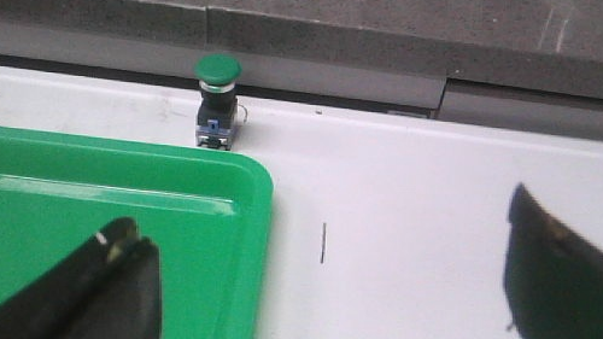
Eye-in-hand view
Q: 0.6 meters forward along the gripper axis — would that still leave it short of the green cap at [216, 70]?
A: nope
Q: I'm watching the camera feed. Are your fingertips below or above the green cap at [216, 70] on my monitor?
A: below
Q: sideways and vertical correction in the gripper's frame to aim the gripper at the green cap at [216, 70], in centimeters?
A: 8.6 centimeters left, 8.1 centimeters down
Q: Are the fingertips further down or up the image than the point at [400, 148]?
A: down
